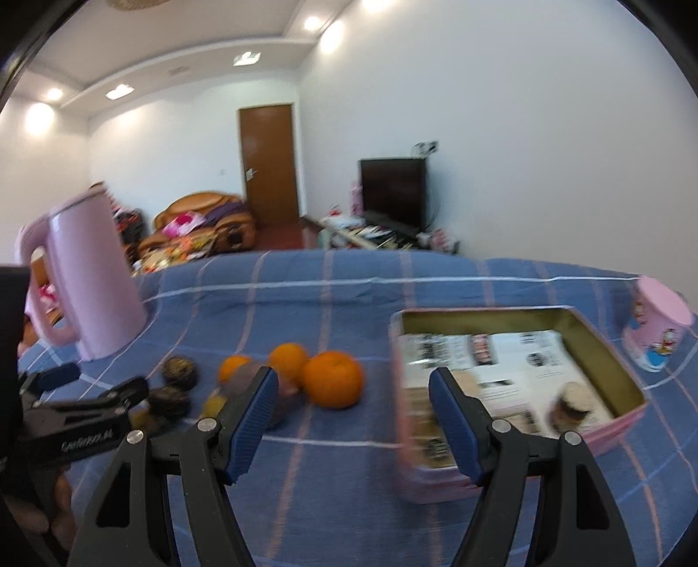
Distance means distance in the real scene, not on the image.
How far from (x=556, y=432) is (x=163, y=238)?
346.1cm

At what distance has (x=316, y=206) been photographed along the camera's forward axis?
3617 millimetres

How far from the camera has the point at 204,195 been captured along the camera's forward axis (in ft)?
10.428

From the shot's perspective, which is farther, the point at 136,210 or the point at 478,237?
the point at 136,210

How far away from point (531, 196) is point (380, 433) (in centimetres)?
119.4

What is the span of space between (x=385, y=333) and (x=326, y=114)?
3219 millimetres

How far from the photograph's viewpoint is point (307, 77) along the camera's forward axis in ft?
9.189

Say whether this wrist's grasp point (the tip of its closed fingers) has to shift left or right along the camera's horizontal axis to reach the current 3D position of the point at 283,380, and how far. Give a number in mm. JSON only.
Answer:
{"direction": "left", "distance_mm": 49}

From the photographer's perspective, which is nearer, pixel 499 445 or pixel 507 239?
pixel 499 445

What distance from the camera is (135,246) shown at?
8.409ft

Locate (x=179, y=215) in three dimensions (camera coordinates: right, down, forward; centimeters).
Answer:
(-231.4, -113.8, 291.8)

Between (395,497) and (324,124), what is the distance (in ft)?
11.166

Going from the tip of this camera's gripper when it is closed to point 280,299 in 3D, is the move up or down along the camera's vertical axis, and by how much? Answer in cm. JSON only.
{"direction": "up", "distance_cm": 3.7}

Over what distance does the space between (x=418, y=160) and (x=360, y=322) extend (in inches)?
53.54

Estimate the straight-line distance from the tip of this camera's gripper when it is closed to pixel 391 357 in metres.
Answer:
0.122

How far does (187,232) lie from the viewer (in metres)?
2.719

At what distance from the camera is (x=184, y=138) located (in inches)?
113.14

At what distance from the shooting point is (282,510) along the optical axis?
0.120 metres

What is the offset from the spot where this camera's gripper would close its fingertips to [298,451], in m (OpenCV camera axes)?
(-0.038, 0.067, 0.031)

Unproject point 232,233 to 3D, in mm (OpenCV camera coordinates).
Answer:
(-1404, -785, 2873)

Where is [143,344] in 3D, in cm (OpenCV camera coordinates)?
(-26.8, 5.7, 26.5)

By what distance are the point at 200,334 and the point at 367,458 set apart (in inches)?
9.28

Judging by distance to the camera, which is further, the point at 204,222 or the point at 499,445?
the point at 204,222

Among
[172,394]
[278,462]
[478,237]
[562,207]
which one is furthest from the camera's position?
[478,237]

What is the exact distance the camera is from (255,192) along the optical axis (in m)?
3.731

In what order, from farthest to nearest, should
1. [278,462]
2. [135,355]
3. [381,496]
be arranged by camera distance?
[135,355], [278,462], [381,496]

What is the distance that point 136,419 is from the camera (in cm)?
14.5
